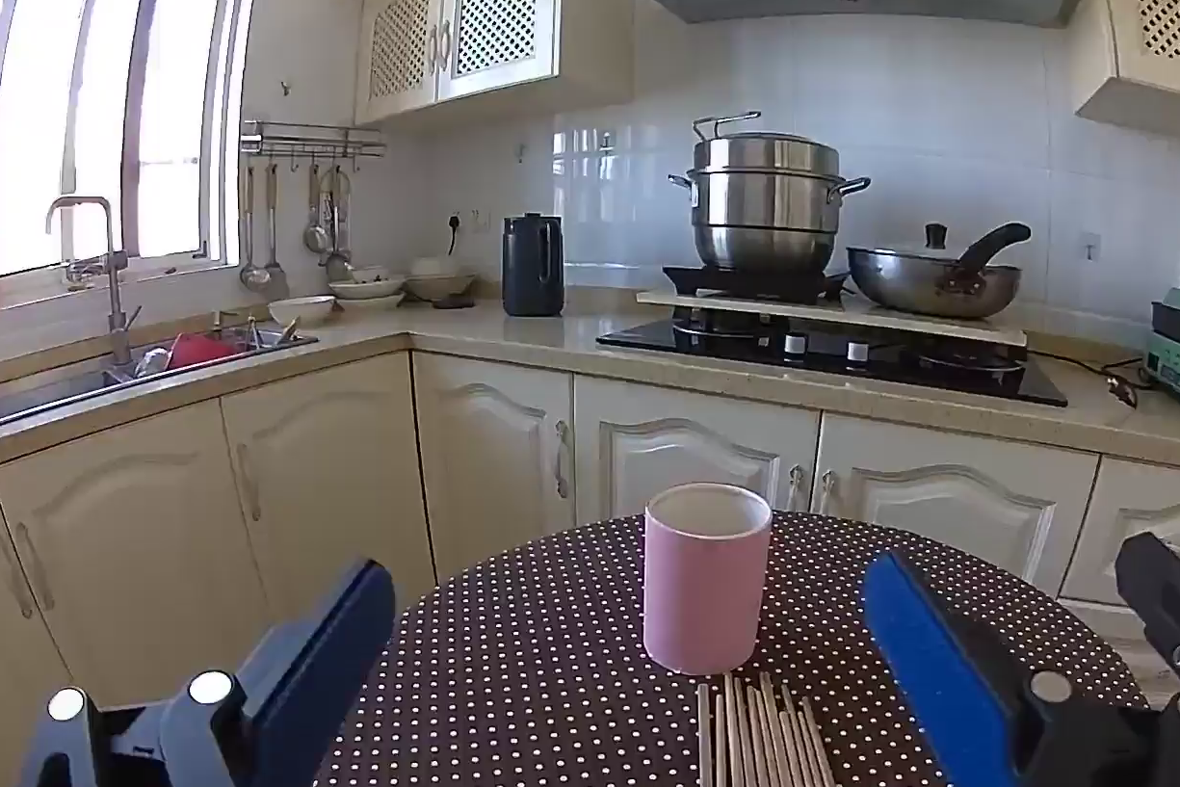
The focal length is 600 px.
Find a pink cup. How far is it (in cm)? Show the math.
Position in the image: (683, 622)
Edges: (643, 578), (764, 580)
Size in the image = √((764 - 643)² + (580 - 578)²) = 121 px
Actual size ≈ 7.7 cm
Depth = focal length × actual size / size in the image = 600 × 7.7 / 121 = 38.2 cm
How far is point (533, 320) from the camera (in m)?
1.282
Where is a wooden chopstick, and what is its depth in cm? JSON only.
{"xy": [827, 778], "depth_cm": 26.7}
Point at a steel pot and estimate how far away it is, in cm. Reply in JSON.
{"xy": [930, 282], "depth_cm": 80.6}
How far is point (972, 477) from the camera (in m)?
0.691
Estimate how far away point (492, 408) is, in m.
1.085
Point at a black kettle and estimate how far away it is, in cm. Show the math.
Position in the image: (534, 239)
Edges: (503, 264), (563, 264)
Size in the image = 563 - 503 = 60 px
Actual size ≈ 13.6 cm
Depth = focal length × actual size / size in the image = 600 × 13.6 / 60 = 136.0 cm
